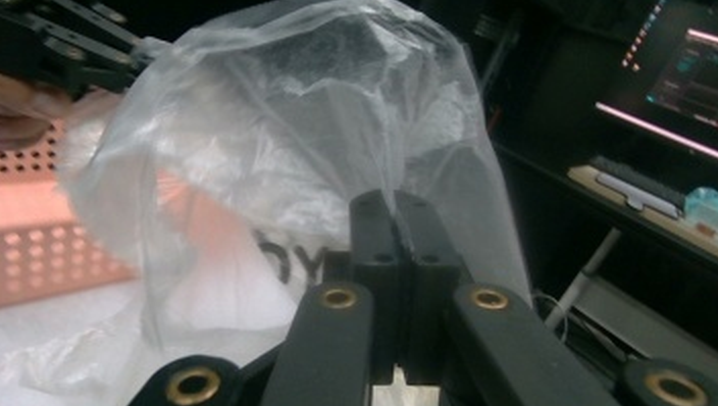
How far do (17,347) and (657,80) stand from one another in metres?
1.603

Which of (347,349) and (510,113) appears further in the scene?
(510,113)

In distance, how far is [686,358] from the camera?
136.4 cm

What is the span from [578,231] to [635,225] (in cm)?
65.4

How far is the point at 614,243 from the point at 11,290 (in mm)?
1583

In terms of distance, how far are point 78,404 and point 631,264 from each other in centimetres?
157.4

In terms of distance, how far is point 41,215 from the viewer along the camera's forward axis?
0.461m

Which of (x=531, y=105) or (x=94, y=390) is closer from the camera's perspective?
(x=94, y=390)

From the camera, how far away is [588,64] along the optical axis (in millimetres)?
1791

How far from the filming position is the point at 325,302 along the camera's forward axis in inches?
2.89

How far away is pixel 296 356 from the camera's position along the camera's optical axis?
6.0cm

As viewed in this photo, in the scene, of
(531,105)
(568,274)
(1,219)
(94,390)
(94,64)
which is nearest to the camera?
(94,64)

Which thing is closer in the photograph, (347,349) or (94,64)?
(347,349)

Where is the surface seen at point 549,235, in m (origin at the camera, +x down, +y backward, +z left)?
(0.123, -1.670, -0.716)

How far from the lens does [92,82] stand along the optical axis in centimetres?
23.7

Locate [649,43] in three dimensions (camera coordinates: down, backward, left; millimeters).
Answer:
(-477, -1350, -872)

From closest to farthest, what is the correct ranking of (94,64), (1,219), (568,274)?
(94,64) → (1,219) → (568,274)

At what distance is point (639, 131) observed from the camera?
53.18 inches

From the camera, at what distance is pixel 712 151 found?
1.246 m

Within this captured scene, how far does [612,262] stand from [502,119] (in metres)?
0.823

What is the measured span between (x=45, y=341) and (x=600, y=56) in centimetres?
198.1

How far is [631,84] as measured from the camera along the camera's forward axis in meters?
1.379

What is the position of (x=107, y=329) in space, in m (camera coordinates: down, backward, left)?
(0.107, -0.365, 0.213)
